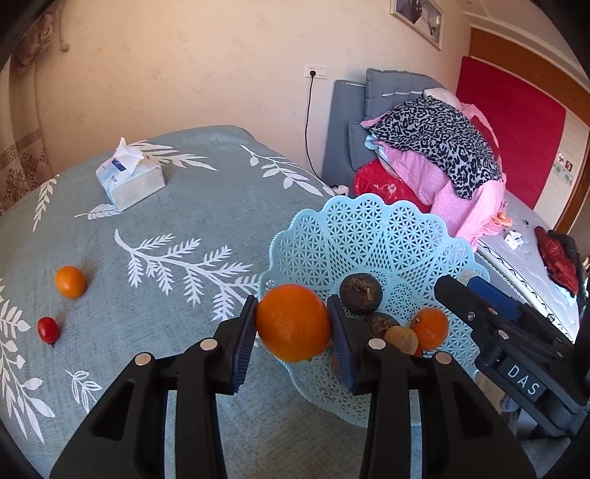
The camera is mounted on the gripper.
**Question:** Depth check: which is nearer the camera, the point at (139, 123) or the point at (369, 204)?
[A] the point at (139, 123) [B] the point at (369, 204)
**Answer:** B

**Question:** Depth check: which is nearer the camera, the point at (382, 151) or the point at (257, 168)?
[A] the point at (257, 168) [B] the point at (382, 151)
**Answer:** A

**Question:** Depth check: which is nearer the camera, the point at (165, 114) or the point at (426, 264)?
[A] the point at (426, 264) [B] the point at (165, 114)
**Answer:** A

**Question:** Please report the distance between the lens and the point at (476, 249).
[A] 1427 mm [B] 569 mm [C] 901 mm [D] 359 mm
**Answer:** C

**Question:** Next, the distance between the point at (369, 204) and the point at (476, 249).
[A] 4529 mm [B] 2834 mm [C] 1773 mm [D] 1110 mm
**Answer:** D

